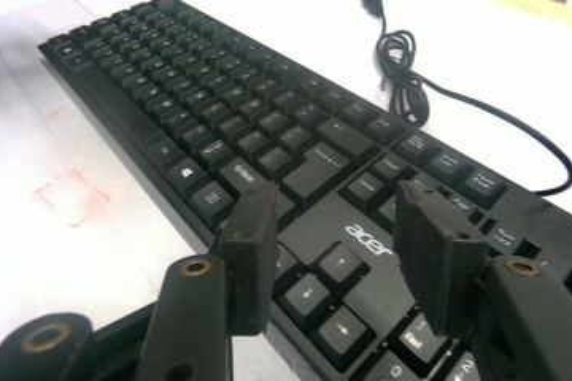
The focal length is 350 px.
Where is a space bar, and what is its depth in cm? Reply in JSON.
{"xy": [129, 116], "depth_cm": 21.5}
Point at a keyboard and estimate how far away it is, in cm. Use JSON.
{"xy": [226, 119], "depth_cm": 20.8}
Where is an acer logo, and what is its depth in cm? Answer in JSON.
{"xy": [375, 246], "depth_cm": 15.0}
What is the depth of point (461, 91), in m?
0.250
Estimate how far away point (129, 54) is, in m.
0.260
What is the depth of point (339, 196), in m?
0.168
